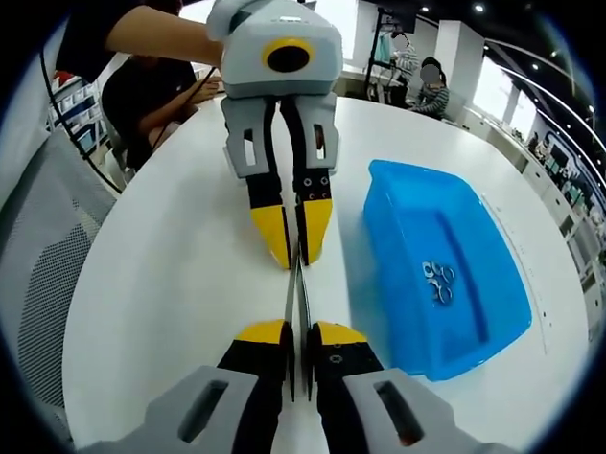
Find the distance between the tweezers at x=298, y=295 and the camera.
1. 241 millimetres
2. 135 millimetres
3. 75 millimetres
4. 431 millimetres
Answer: 2
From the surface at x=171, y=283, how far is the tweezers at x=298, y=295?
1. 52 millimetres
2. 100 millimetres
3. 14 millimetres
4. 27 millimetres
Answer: 2
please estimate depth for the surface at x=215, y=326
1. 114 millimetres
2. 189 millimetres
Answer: 1
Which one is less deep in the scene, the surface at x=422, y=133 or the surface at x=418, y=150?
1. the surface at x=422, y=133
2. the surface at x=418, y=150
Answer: 2
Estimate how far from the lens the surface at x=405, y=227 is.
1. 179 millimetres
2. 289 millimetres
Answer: 1
